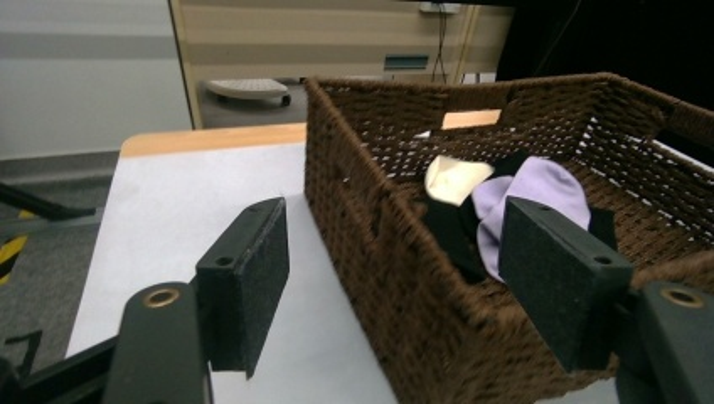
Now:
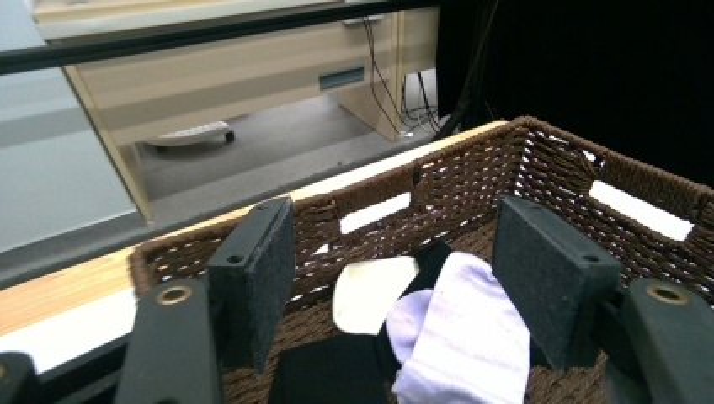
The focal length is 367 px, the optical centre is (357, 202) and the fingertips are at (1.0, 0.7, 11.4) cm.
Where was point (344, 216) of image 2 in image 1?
[449, 110]
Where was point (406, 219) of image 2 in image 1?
[492, 133]
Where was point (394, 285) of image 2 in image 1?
[474, 180]
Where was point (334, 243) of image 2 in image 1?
[435, 131]
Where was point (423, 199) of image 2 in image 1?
[509, 119]
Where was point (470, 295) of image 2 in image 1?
[543, 187]
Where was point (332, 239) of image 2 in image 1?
[435, 127]
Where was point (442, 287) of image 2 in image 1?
[521, 175]
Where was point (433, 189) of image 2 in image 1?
[519, 113]
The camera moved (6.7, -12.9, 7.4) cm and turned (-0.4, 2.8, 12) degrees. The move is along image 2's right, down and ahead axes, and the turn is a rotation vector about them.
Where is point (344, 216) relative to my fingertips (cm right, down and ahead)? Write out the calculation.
In image 1: (449, 110)
Lens distortion: small
Corrected for the turn = (449, 110) rotated by (0.4, -2.8, -12) degrees = (409, 93)
Disparity in y = 93 - 216 = -123 px
Pixels from centre = 93 - 202 = -109 px
Depth = (focal length · move down - pixels from centre · move ahead) / disparity = (367 · (-12.9) - (-109) · 7.4) / (-123) = (-4734.3 - (-806.6)) / (-123) = -3927.7 / (-123) = 31.9 cm
Right of the camera = (x - centre x) · depth / focal length = (344 - 357) · 31.9 / 367 = -1.1 cm
Down from the camera = (y - centre y) · depth / focal length = (216 - 202) · 31.9 / 367 = 1.2 cm
Offset = (right, down, depth) - fingertips = (-1.1, 1.2, 31.9) - (1.0, 0.7, 11.4) = (-2.1, 0.5, 20.5) cm
If I closed now, would that point be between the fingertips? no
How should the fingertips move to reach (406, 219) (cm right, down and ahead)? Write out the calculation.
In image 1: (492, 133)
Lens distortion: small
Corrected for the turn = (492, 133) rotated by (0.4, -2.8, -12) degrees = (455, 107)
Disparity in y = 107 - 219 = -112 px
Pixels from centre = 107 - 202 = -95 px
Depth = (focal length · move down - pixels from centre · move ahead) / disparity = (367 · (-12.9) - (-95) · 7.4) / (-112) = (-4734.3 - (-703)) / (-112) = -4031.3 / (-112) = 36.0 cm
Right of the camera = (x - centre x) · depth / focal length = (406 - 357) · 36.0 / 367 = 4.8 cm
Down from the camera = (y - centre y) · depth / focal length = (219 - 202) · 36.0 / 367 = 1.7 cm
Offset = (right, down, depth) - fingertips = (4.8, 1.7, 36.0) - (1.0, 0.7, 11.4) = (3.8, 1.0, 24.6) cm
If I closed now, would that point be between the fingertips? no
